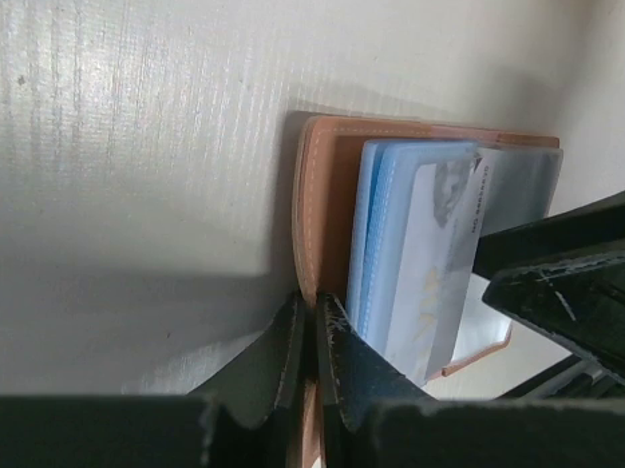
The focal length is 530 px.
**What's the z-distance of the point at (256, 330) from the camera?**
5.6 in.

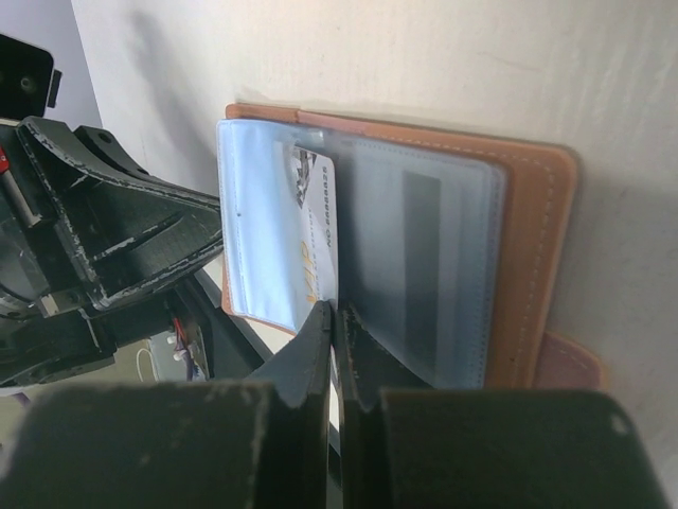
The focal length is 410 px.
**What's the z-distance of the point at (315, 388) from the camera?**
2.9 in.

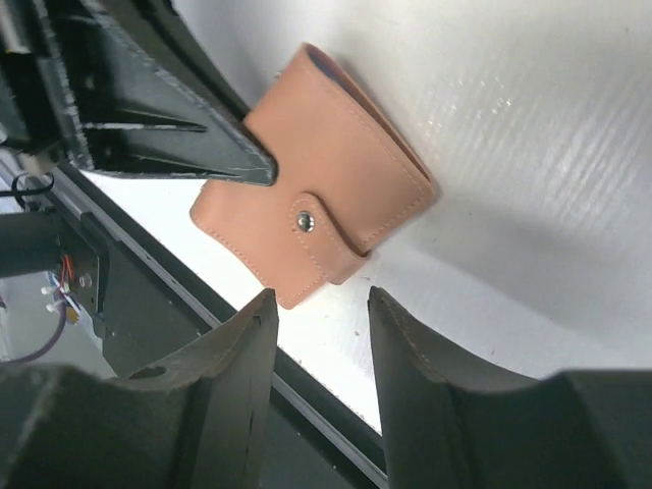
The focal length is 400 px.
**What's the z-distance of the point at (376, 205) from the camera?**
6.1 in.

